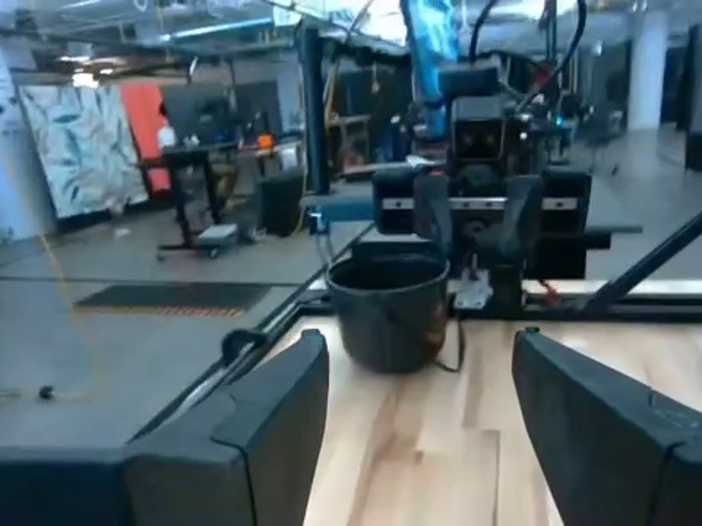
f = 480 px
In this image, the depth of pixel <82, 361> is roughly 9 ft.
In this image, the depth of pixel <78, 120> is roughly 18 ft.
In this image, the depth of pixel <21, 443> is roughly 7 ft.
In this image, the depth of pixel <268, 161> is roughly 17 ft.
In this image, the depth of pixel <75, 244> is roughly 17 ft.
